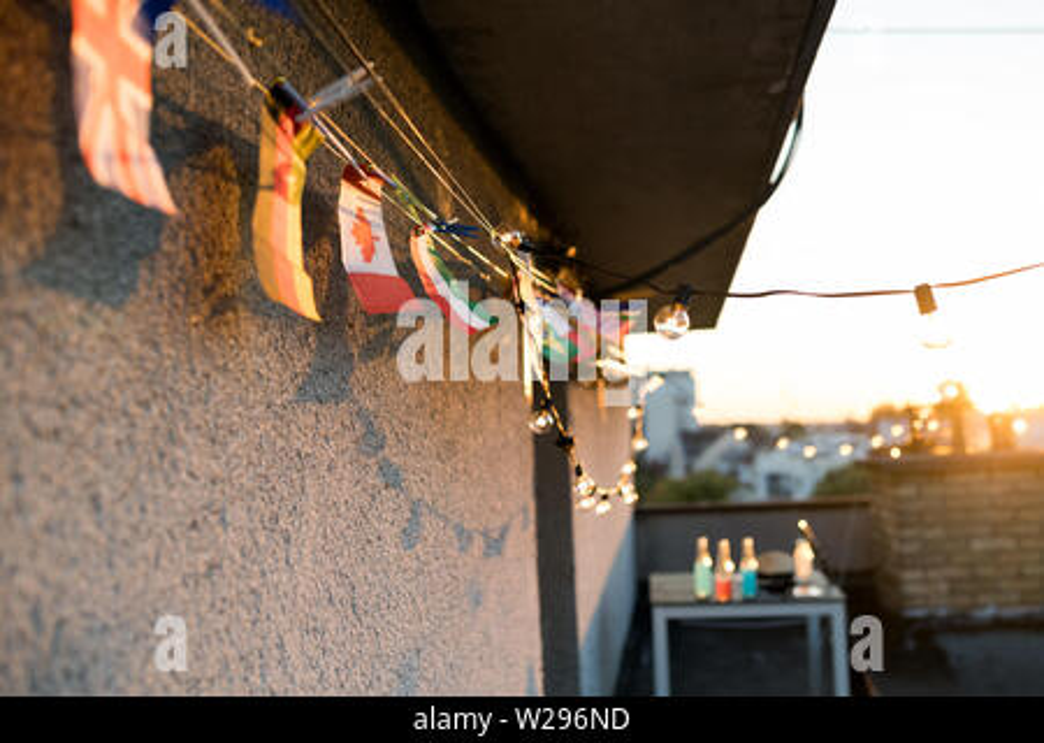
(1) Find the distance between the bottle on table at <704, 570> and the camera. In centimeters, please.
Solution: 372.9 centimeters
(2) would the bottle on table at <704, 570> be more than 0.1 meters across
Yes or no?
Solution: no
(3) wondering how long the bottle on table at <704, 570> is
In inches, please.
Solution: 9.1 inches
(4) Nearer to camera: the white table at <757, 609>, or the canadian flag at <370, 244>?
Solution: the canadian flag
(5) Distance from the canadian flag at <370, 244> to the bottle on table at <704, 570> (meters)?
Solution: 2.526 meters
